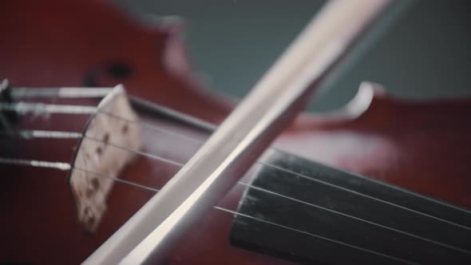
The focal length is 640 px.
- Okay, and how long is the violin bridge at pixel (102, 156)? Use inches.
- 1.6 in
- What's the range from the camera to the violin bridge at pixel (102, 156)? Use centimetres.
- 18.1 cm
